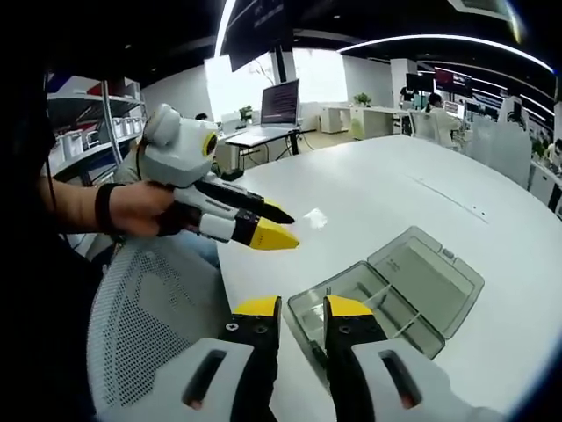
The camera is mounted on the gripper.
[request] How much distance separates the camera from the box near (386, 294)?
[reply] 0.198 m.
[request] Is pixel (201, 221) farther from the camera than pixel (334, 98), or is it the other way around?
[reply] Pixel (334, 98).
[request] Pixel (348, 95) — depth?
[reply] 4.404 m.
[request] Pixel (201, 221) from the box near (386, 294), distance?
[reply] 0.224 m.
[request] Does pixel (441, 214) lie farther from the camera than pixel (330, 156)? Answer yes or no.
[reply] No.
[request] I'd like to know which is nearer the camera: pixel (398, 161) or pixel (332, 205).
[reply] Pixel (332, 205).
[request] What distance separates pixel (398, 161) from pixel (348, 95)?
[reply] 5.104 m.
